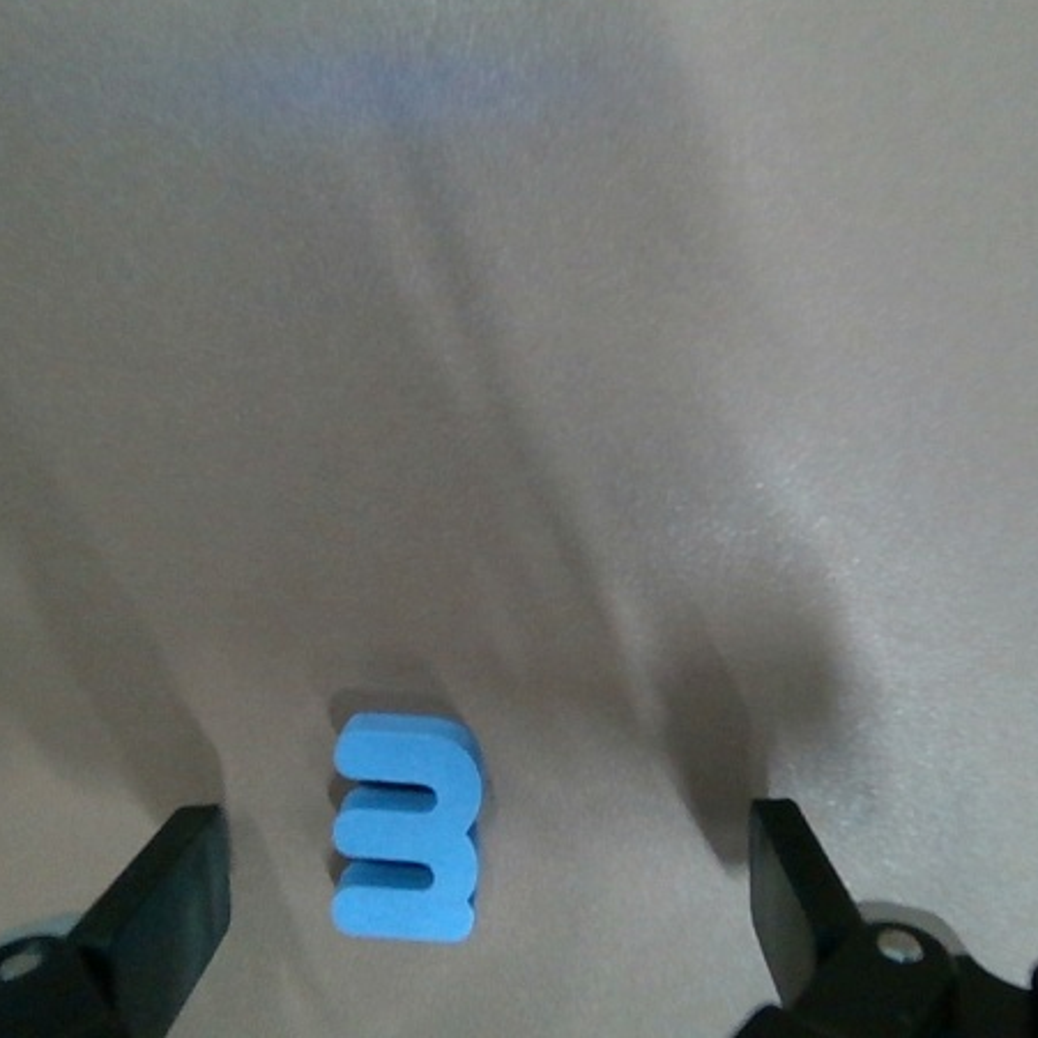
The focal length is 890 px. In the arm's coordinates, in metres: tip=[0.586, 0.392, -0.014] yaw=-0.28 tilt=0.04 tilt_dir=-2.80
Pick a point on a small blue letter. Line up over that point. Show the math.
Small blue letter: at (408, 825)
Where the gripper would land: (489, 813)
Gap right in the picture ≈ -0.012 m
Gap up in the picture ≈ 0.008 m
Picture right, in the arm's axes = (cos(yaw), sin(yaw)) = (cos(-0.28), sin(-0.28)) = (0.961, -0.276)
Picture up, in the arm's axes = (-sin(yaw), cos(yaw)) = (0.276, 0.961)
Move = gap right × picture right + gap up × picture up = -0.012 × (0.961, -0.276) + 0.008 × (0.276, 0.961) = (-0.009, 0.011) m
New position = tip + move = (0.586, 0.392) + (-0.009, 0.011) = (0.577, 0.403) m
Distance to move = √((-0.009)² + 0.011²) = 0.014 m
Lined up before moving (within 0.02 m)? 0.014 < 0.02, so yes
